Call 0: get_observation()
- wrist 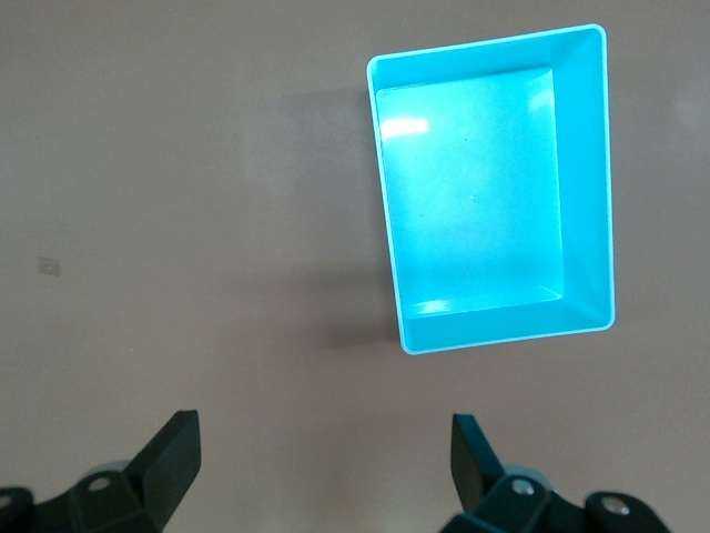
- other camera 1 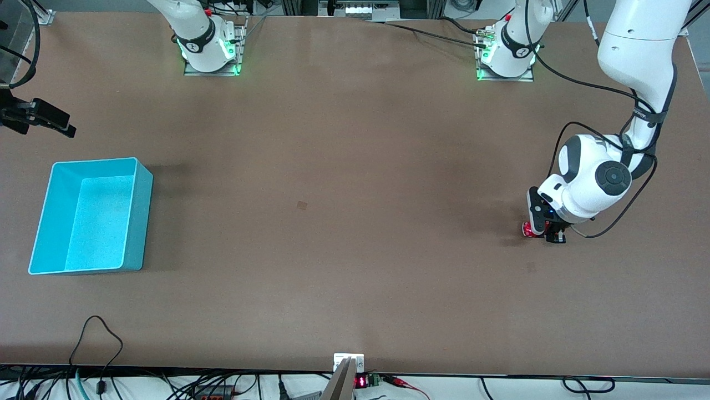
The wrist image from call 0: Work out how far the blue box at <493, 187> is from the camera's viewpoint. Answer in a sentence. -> Looking through the camera, the blue box at <493, 187> is about 54.8 centimetres away.
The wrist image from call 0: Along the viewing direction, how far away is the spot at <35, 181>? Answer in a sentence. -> The spot at <35, 181> lies at roughly 55.1 centimetres from the camera.
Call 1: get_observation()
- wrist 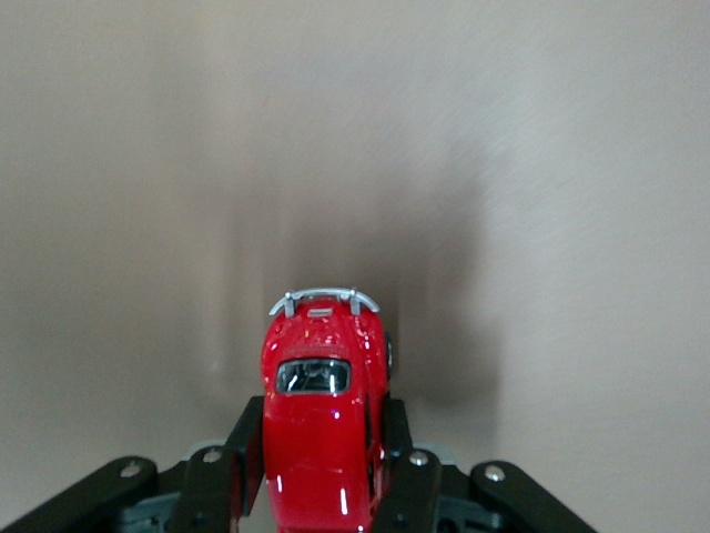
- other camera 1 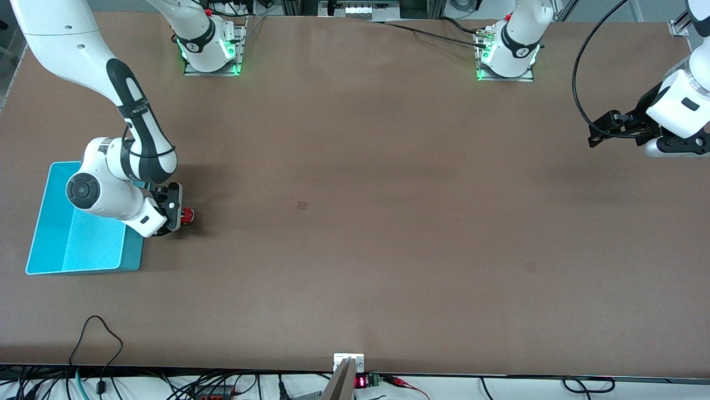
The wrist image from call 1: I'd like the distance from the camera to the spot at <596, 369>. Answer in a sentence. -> By my estimate, the spot at <596, 369> is 16.0 centimetres from the camera.
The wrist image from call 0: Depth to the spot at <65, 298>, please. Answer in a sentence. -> From where the picture was taken, the spot at <65, 298> is about 57.6 centimetres away.
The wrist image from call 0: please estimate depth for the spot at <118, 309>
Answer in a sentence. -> In camera coordinates, the spot at <118, 309> has a depth of 57.9 centimetres.
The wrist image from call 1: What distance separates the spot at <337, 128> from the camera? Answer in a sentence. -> By my estimate, the spot at <337, 128> is 16.1 centimetres from the camera.
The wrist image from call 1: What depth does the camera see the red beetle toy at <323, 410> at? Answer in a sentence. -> The red beetle toy at <323, 410> appears at a camera distance of 12.4 centimetres.
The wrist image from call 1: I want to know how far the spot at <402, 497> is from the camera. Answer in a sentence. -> The distance between the lens and the spot at <402, 497> is 9.5 centimetres.
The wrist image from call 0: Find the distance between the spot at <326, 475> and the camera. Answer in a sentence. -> The photo places the spot at <326, 475> at a depth of 61.7 centimetres.
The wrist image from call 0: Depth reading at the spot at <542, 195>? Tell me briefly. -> The depth at the spot at <542, 195> is 54.9 centimetres.
